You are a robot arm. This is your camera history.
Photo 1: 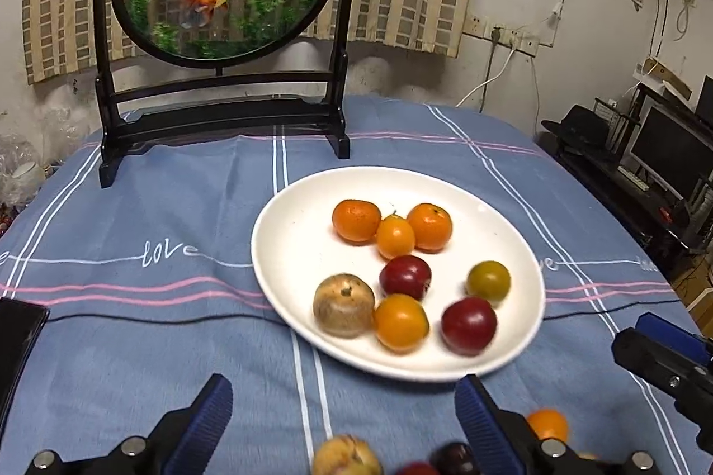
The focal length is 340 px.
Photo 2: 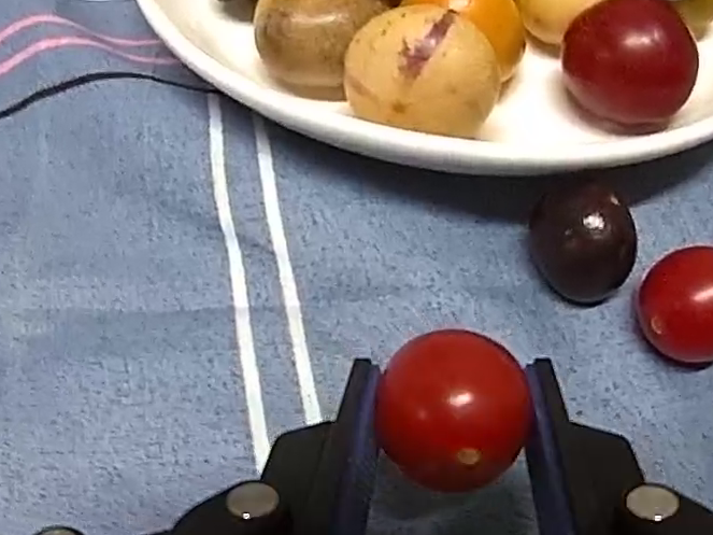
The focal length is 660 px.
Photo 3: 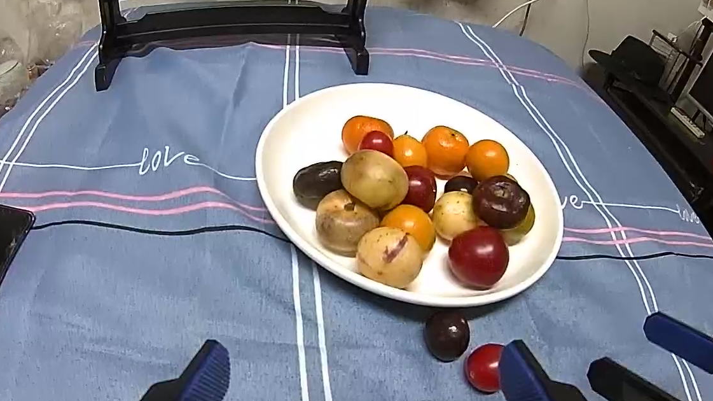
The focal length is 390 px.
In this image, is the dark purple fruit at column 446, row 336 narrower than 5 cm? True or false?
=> true
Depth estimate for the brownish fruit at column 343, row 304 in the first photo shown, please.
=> Its depth is about 22.6 cm.
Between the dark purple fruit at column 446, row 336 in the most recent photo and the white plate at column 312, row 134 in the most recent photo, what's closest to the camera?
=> The dark purple fruit is in front.
